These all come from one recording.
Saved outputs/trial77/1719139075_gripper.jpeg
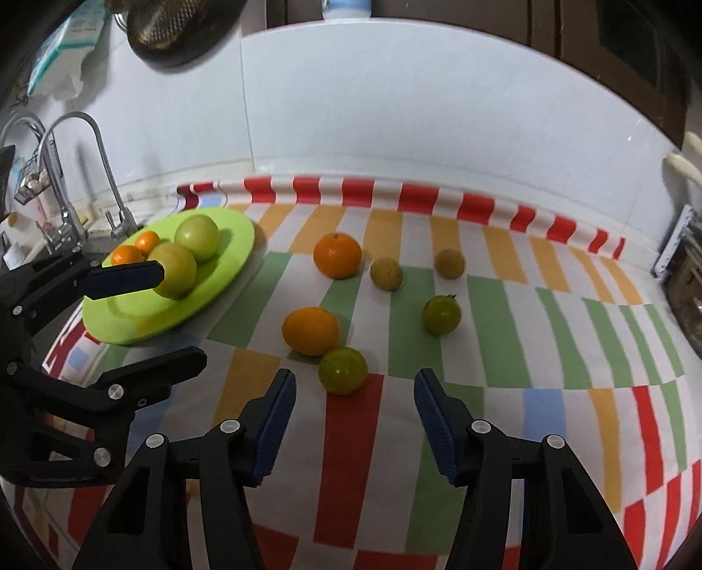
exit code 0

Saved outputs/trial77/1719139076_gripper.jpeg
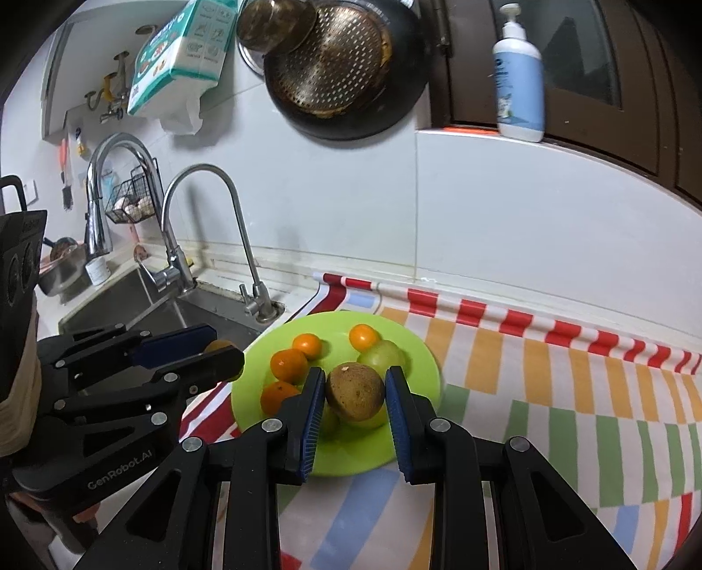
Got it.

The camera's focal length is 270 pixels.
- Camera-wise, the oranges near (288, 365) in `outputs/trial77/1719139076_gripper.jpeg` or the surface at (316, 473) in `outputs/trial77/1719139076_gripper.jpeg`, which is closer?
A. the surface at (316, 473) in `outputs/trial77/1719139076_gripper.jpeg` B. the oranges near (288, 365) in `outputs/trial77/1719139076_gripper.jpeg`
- A
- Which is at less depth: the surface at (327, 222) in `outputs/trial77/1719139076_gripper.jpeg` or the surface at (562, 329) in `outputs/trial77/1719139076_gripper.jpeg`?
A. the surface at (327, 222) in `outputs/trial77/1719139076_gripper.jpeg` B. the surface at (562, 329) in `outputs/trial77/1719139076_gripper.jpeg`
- B
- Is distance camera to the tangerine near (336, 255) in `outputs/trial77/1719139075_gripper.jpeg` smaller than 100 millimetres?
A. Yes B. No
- B
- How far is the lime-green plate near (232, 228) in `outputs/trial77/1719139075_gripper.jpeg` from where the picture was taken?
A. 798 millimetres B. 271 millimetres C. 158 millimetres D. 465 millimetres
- B
